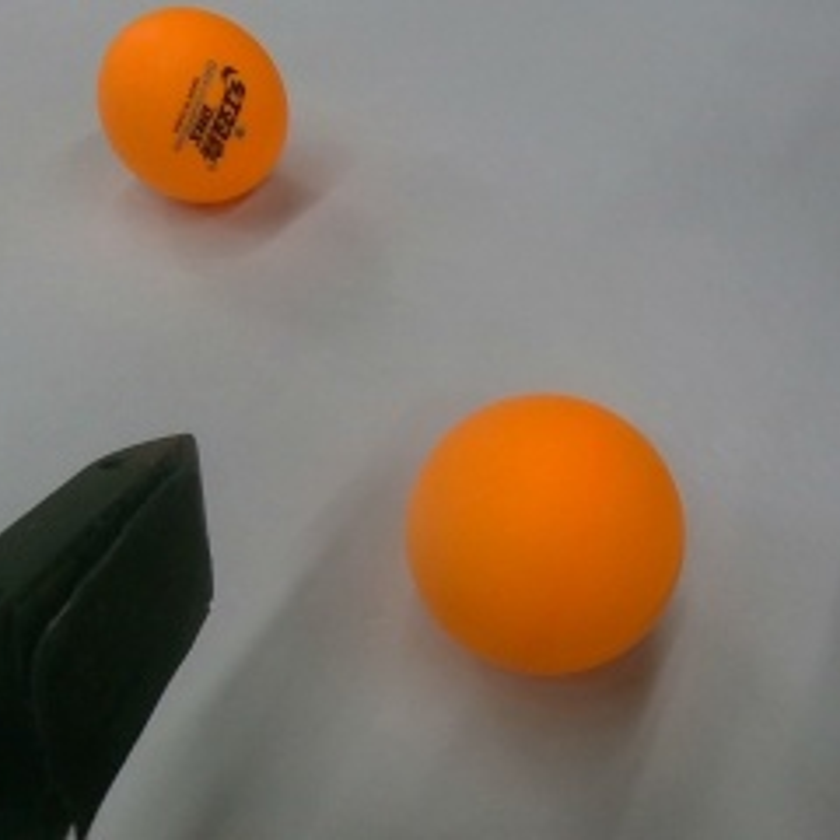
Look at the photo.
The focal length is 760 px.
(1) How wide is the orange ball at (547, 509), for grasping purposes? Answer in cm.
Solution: 3.6cm
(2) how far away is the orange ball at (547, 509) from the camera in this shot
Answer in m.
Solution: 0.094m
